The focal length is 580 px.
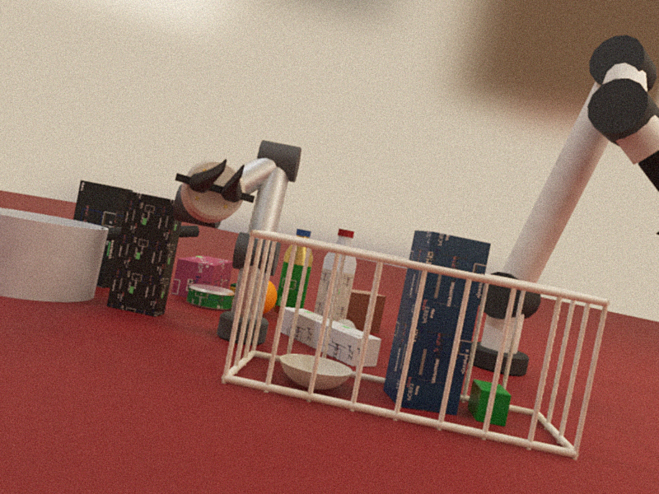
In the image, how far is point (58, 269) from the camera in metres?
0.863

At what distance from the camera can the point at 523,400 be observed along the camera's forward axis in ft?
2.688

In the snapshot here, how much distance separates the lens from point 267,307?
1093 mm

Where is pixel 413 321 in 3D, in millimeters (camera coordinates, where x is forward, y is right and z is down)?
(603, 87, 77)

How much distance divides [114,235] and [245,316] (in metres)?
0.436

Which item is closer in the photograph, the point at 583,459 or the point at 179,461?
the point at 179,461

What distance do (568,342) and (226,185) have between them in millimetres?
1381

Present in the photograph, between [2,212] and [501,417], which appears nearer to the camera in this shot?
[501,417]

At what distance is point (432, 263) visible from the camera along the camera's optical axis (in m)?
0.655

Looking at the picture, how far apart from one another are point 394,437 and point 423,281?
6.20 inches

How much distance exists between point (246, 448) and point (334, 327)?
427mm

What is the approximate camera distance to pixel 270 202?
85.5 cm

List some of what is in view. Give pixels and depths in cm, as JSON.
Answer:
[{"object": "box", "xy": [200, 273], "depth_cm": 115.1}, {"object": "can", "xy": [210, 297], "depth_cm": 105.8}, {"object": "block", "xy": [481, 402], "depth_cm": 66.2}, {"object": "pot", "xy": [53, 256], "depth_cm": 85.6}]

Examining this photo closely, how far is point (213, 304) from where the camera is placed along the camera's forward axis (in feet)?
3.478

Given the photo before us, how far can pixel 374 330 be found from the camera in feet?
3.835

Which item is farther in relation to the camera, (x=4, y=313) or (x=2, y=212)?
(x=2, y=212)

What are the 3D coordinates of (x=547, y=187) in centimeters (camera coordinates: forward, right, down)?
(98.5, 36.8, -10.1)

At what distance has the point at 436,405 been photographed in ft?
2.181
